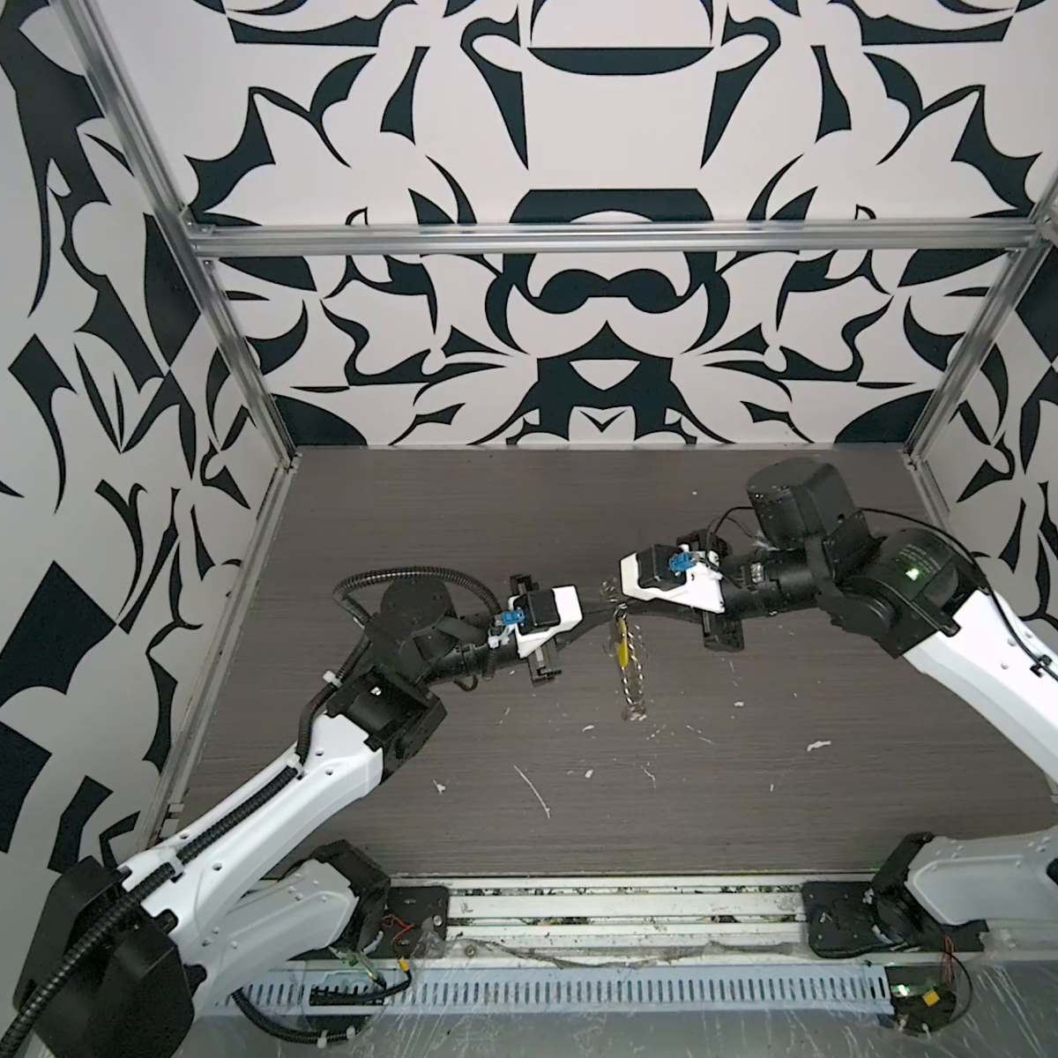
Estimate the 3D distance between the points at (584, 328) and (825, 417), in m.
0.48
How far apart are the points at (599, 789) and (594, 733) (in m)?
0.07
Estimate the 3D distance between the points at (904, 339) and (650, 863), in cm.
90.0
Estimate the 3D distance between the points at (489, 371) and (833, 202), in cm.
57.8
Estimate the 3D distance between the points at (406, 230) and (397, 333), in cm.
18.4
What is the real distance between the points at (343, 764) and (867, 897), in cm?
61.9
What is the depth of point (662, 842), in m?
0.81
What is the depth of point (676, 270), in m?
1.01
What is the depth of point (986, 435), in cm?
108.9
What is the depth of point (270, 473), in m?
1.25
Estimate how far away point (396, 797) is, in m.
0.84
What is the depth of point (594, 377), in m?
1.16
